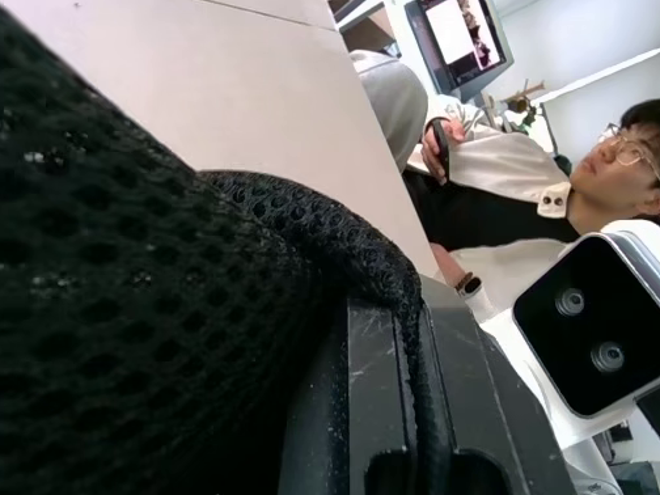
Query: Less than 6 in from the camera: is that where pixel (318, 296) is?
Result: yes
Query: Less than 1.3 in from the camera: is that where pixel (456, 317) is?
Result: no
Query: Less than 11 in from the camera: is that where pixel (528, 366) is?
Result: yes
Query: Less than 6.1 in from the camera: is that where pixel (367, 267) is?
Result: yes
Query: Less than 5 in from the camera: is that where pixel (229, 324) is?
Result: yes
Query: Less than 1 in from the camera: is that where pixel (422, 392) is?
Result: no
